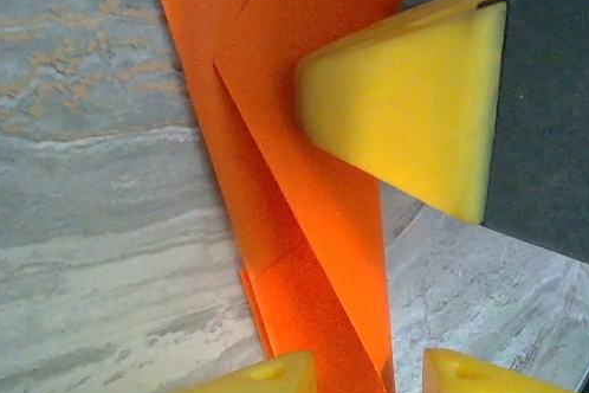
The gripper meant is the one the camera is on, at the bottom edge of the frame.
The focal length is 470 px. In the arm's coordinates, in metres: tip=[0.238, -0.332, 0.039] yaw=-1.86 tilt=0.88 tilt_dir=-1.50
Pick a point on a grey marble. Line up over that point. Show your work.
Grey marble: pixel (111, 305)
Spot straight below the gripper: (293, 340)
Error right in the picture ≈ -0.038 m
Error up in the picture ≈ 0.019 m
Picture right, in the arm's axes = (cos(yaw), sin(yaw)) = (cos(-1.86), sin(-1.86)) = (-0.285, -0.958)
Picture up, in the arm's axes = (-sin(yaw), cos(yaw)) = (0.958, -0.285)
Move = error right × picture right + error up × picture up = -0.038 × (-0.285, -0.958) + 0.019 × (0.958, -0.285) = (0.029, 0.031) m
Target = tip + move = (0.238, -0.332) + (0.029, 0.031) = (0.267, -0.301) m
Distance to move = √(0.029² + 0.031²) = 0.042 m
Lined up before moving (within 0.02 m)? 0.042 ≥ 0.02, so no
